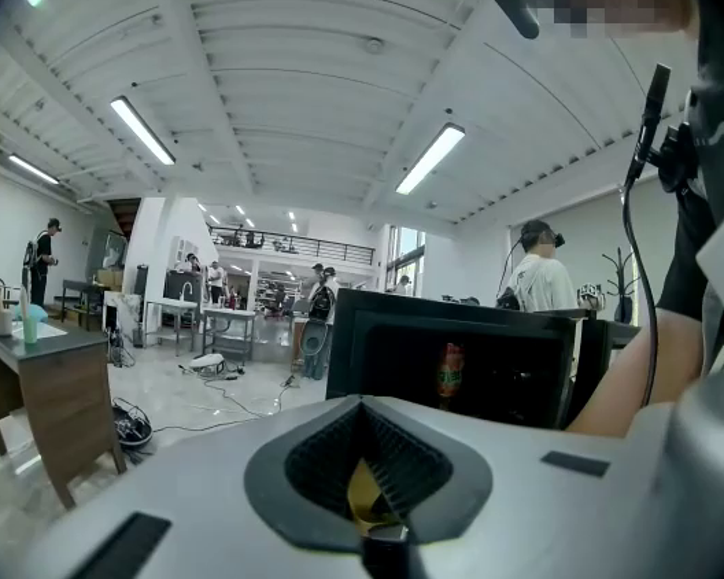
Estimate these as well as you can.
- Depth reading at the fridge at pixel (465,347)?
- 1.2 feet
- Depth reading at the point at (358,262)?
- 15.0 feet
- Depth reading at the red can at pixel (450,372)?
- 1.2 feet
- Depth reading at the point at (381,173)?
- 8.1 feet
- Depth reading at the point at (322,180)?
- 9.5 feet
- Depth reading at the point at (412,139)?
- 6.3 feet
- Tell me the distance between the camera and the point at (357,265).
- 14.9 feet
